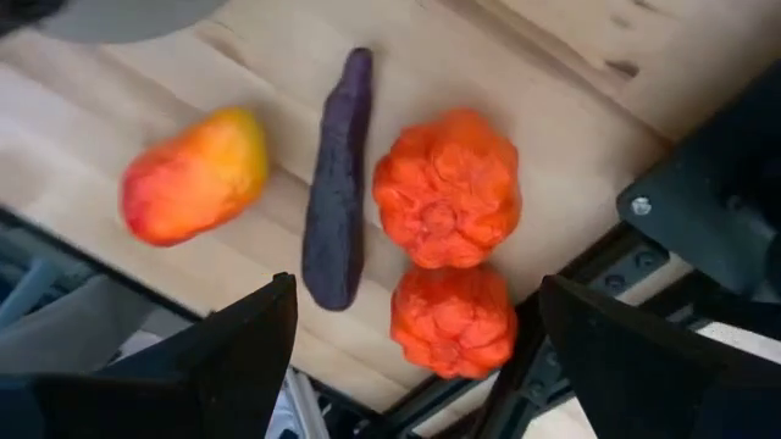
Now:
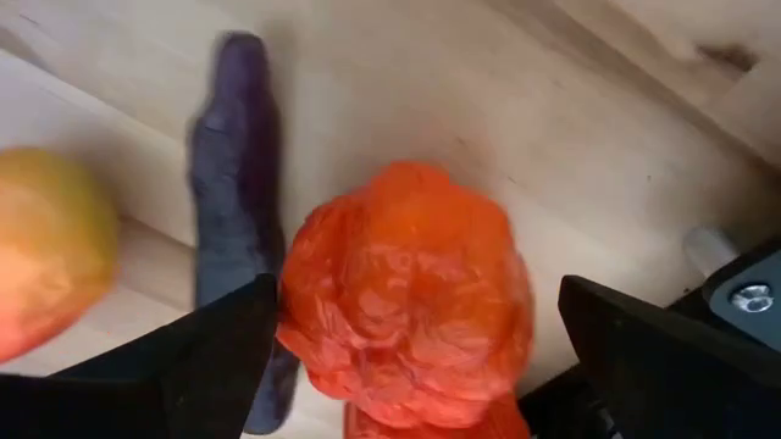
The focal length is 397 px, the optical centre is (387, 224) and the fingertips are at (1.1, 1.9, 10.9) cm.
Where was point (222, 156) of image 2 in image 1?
[343, 113]
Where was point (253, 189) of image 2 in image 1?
[354, 135]
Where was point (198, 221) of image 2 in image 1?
[319, 154]
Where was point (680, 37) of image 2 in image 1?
[595, 56]
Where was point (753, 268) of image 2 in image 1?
[639, 186]
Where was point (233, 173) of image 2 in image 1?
[346, 124]
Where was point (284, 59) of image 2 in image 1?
[379, 64]
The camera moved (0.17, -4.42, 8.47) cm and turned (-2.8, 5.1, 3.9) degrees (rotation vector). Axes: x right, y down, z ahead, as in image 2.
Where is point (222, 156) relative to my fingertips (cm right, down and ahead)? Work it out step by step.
Match in image 1: (343, 113)
Lens distortion: small
With the camera's turn undone = (343, 113) rotated by (2.8, -5.1, -3.9) degrees = (297, 95)
Shift in x = 297 - 222 = 75 px
Pixels from centre = 297 - 387 = -90 px
Depth = (focal length × move right - pixels from centre × move ahead) / shift = (397 × 0.17 - (-90) × 8.47) / 75 = (67.49 - (-762.3)) / 75 = 829.79 / 75 = 11.1 cm
Right of the camera = (x - centre x) × depth / focal length = (222 - 387) × 11.1 / 397 = -4.6 cm
Down from the camera = (y - centre y) × depth / focal length = (156 - 224) × 11.1 / 397 = -1.9 cm
Offset = (right, down, depth) - fingertips = (-4.6, -1.9, 11.1) - (1.1, 1.9, 10.9) = (-5.7, -3.8, 0.2) cm
Is that point where the fingertips would close? no
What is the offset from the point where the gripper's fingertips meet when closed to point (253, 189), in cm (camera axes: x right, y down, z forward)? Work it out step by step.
Match in image 1: (354, 135)
Lens distortion: small
With the camera's turn undone = (354, 135) rotated by (2.8, -5.1, -3.9) degrees = (311, 117)
Shift in y = 117 - 189 = -72 px
Pixels from centre = 117 - 224 = -107 px
Depth = (focal length × move down - pixels from centre × move ahead) / shift = (397 × (-4.42) - (-107) × 8.47) / (-72) = (-1754.74 - (-906.29)) / (-72) = -848.45 / (-72) = 11.8 cm
Right of the camera = (x - centre x) × depth / focal length = (253 - 387) × 11.8 / 397 = -4.0 cm
Down from the camera = (y - centre y) × depth / focal length = (189 - 224) × 11.8 / 397 = -1.0 cm
Offset = (right, down, depth) - fingertips = (-4.0, -1.0, 11.8) - (1.1, 1.9, 10.9) = (-5.1, -2.9, 0.9) cm
Is that point where the fingertips would close? no
